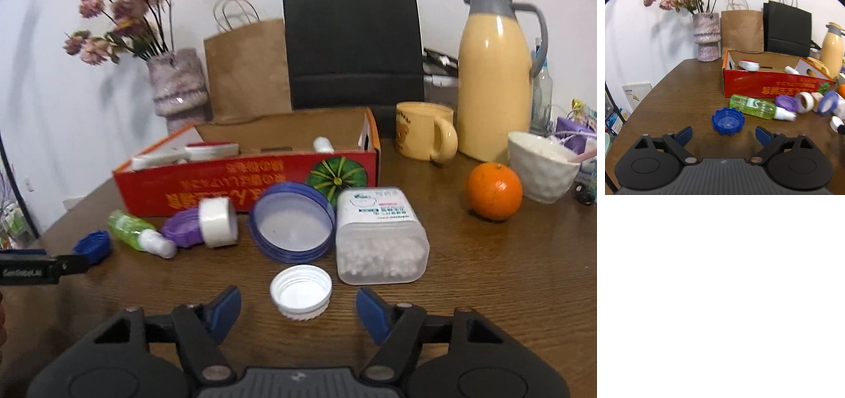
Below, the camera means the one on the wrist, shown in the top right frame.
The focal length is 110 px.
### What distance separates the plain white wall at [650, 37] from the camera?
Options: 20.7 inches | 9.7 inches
20.7 inches

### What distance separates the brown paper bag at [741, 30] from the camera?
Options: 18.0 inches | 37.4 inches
18.0 inches

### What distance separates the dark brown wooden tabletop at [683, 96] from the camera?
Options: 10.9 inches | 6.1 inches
10.9 inches

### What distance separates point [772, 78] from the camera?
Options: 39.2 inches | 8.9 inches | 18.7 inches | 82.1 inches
8.9 inches

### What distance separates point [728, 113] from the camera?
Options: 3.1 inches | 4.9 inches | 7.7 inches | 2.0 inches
7.7 inches

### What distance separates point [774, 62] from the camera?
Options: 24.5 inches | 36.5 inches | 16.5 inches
16.5 inches

